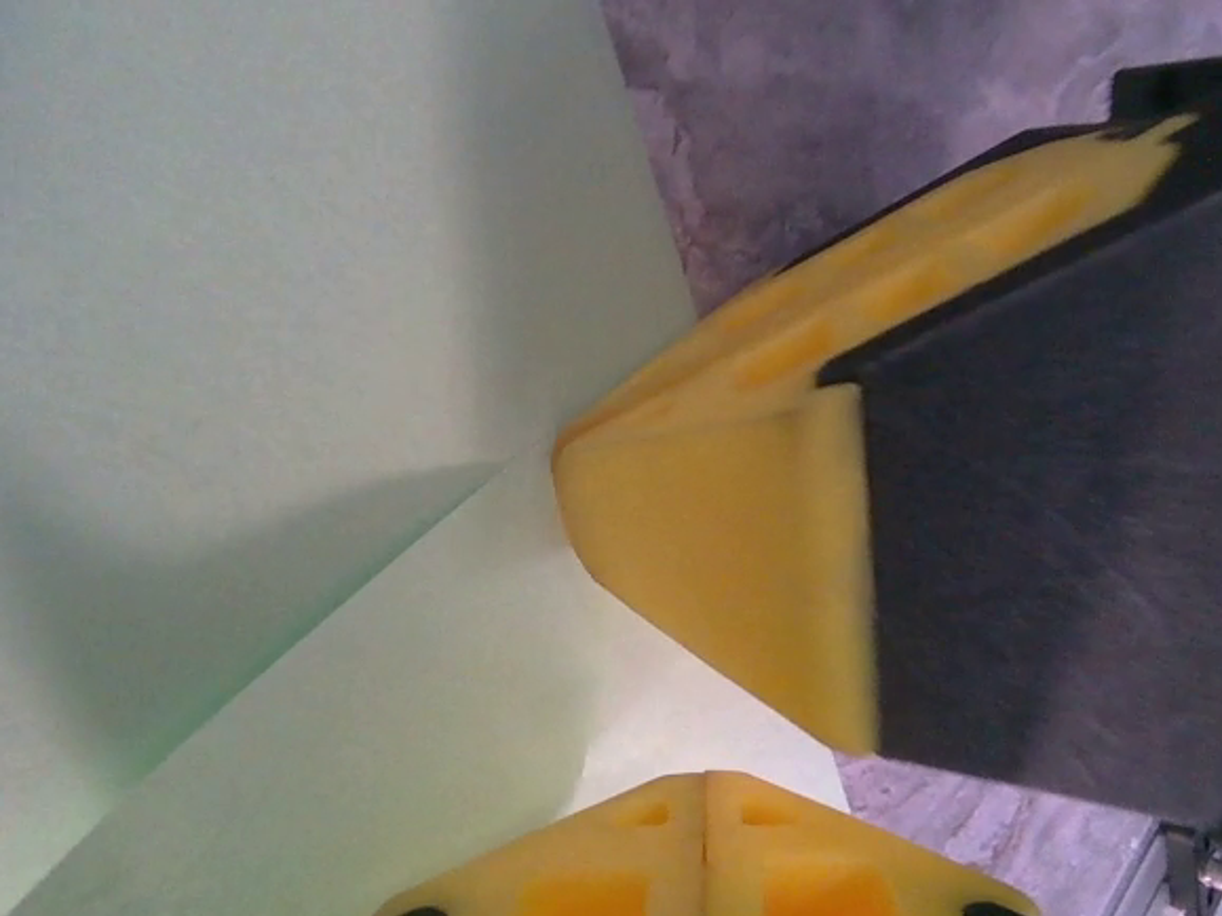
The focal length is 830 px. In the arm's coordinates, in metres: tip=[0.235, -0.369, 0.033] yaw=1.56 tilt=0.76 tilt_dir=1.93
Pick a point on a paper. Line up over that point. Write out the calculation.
Paper: pixel (433, 722)
Going straight down, the gripper lands at: (607, 762)
Gap right in the image ≈ -0.022 m
Gap up in the image ≈ 0.013 m
Image right, in the arm's axes = (cos(yaw), sin(yaw)) = (cos(1.56), sin(1.56)) = (0.011, 1.000)
Image up, in the arm's axes = (-sin(yaw), cos(yaw)) = (-1.000, 0.011)
Move = gap right × image right + gap up × image up = -0.022 × (0.011, 1.000) + 0.013 × (-1.000, 0.011) = (-0.013, -0.022) m
Goal = tip + move = (0.235, -0.369) + (-0.013, -0.022) = (0.222, -0.391) m
Distance to move = √((-0.013)² + (-0.022)²) = 0.026 m
Lined up to begin with (within 0.02 m)? 0.026 ≥ 0.02, so no
